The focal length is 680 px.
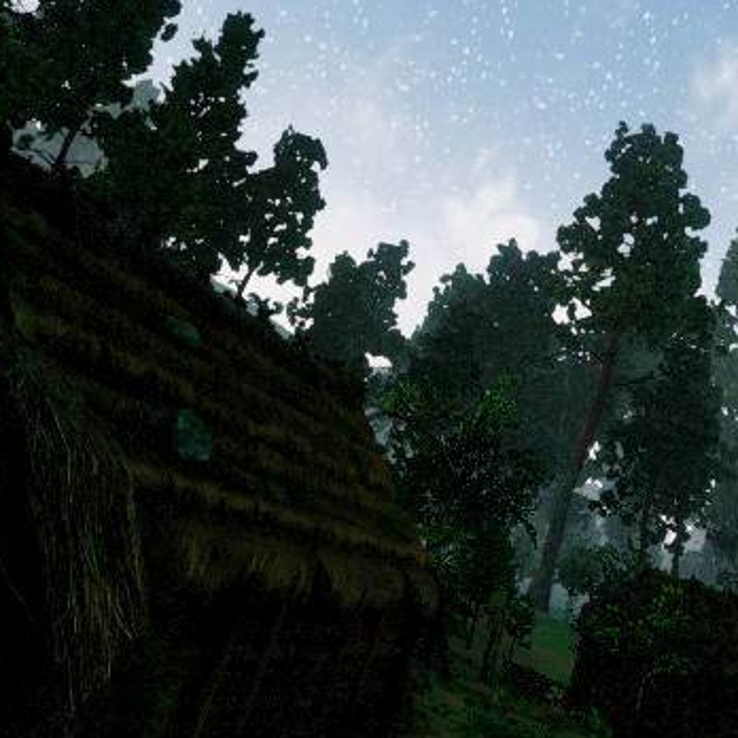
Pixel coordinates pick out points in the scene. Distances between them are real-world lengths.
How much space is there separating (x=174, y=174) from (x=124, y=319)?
44793mm

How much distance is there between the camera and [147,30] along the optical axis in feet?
173

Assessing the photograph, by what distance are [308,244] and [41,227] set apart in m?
54.2

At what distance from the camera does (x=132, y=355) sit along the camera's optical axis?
10.7m

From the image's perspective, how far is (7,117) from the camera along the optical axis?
4521 centimetres

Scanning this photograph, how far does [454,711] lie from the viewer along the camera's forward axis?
21.4 m

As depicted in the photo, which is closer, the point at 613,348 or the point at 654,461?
the point at 654,461

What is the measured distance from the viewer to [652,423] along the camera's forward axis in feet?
219

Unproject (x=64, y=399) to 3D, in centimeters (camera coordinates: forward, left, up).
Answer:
(231, 94, -7)

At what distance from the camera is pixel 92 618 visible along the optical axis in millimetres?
2094

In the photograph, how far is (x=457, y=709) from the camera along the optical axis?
21895mm

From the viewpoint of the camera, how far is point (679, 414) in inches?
2594

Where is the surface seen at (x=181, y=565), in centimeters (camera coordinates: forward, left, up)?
(802, 196, -203)

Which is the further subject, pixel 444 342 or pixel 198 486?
pixel 444 342

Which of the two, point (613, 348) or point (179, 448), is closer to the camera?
point (179, 448)

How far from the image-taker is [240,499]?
11.3 meters

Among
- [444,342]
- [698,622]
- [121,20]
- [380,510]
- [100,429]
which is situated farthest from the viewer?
[444,342]

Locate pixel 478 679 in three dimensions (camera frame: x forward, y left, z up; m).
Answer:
(30.05, -4.69, -12.57)

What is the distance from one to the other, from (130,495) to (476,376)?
38673 mm

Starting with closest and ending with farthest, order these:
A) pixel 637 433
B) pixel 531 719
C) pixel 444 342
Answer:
pixel 531 719, pixel 637 433, pixel 444 342

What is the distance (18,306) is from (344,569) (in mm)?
11271

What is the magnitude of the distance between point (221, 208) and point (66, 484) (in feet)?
178

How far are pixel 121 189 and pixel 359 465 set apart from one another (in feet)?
128
